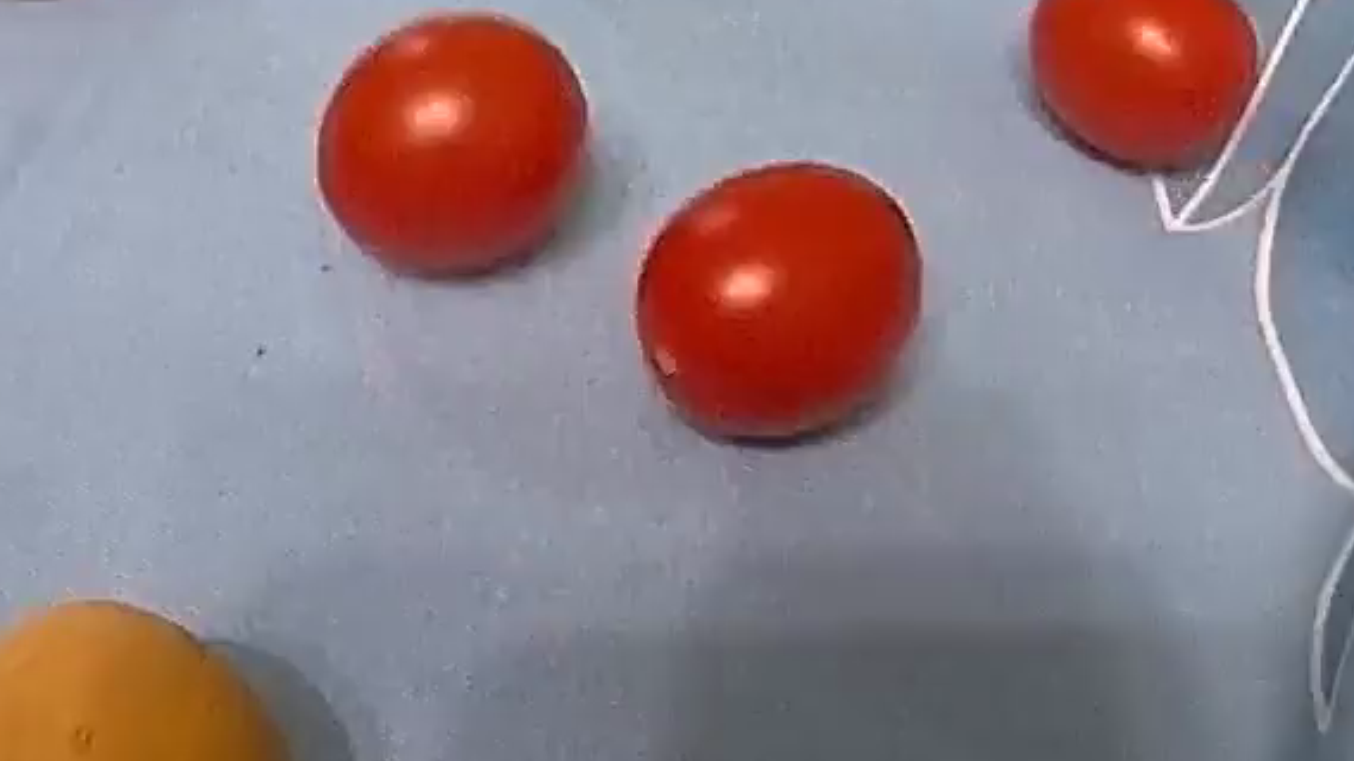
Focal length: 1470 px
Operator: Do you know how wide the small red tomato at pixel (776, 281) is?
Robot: 2.7 cm.
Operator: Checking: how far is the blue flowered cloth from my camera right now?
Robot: 13.7 cm.
